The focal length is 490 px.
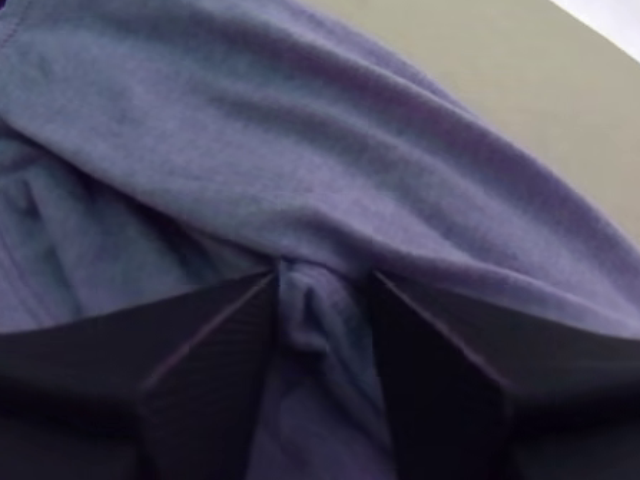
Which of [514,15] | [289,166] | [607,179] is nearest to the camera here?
[289,166]

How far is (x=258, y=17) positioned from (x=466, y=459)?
0.443ft

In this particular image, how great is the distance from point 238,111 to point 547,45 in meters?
0.231

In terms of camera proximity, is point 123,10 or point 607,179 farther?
point 607,179

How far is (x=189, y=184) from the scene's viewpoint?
12.6 cm

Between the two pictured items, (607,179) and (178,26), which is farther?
(607,179)

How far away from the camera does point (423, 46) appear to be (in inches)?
9.78

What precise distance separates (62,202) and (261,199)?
0.070 m

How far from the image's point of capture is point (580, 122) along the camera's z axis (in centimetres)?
23.2

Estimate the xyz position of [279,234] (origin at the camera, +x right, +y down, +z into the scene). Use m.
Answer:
(-0.010, -0.001, 0.118)

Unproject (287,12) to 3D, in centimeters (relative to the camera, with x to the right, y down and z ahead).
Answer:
(-1.1, -7.5, 15.0)

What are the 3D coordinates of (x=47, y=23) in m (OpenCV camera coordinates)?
(-0.110, -0.081, 0.160)

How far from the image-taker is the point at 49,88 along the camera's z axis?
0.148 meters

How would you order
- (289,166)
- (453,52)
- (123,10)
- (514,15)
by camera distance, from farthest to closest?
(514,15), (453,52), (123,10), (289,166)

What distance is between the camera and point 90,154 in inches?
5.29

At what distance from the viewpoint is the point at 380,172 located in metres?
0.134

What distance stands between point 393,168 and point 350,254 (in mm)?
31

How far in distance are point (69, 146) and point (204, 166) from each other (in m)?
0.047

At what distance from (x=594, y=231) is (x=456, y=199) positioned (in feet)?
0.173

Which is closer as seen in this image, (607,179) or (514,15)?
(607,179)

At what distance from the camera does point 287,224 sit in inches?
4.67

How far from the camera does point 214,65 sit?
147 mm

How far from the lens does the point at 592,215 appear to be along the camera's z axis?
14.2 cm
